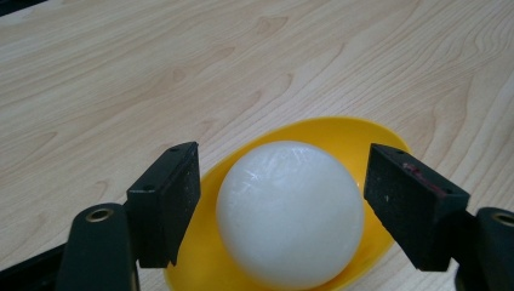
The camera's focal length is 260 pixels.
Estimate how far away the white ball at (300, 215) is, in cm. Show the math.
Real span ≈ 6.1 cm
Edges: (217, 215), (363, 215)
Span in pixels = 363 − 217 = 146 px
Depth = focal length × real span / span in pixels = 260 × 6.1 / 146 = 10.9 cm
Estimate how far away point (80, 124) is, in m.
0.21
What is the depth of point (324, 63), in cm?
23.4
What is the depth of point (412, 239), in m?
0.08
